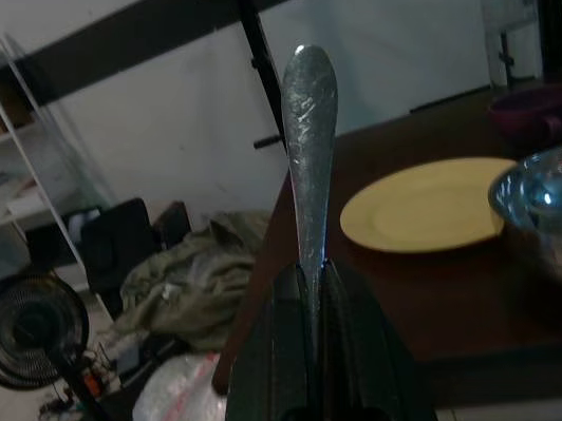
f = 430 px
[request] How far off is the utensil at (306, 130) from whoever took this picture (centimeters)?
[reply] about 11.3 cm
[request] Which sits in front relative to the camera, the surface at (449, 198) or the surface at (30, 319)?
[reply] the surface at (449, 198)
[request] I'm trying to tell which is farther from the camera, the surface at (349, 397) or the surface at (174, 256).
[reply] the surface at (174, 256)
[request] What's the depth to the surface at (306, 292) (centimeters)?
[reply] about 9.0 cm
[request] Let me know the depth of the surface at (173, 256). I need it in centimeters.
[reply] about 123.6 cm
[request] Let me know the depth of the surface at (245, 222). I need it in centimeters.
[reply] about 124.1 cm
